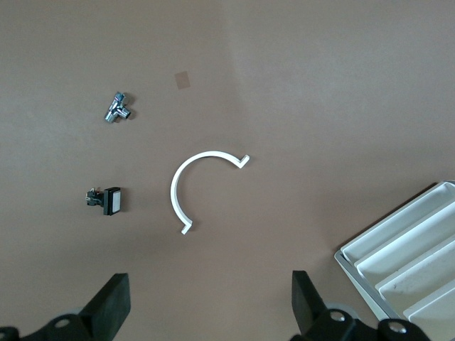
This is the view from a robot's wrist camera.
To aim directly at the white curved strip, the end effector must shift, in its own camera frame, up.
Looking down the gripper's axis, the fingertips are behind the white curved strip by 37.3 cm.
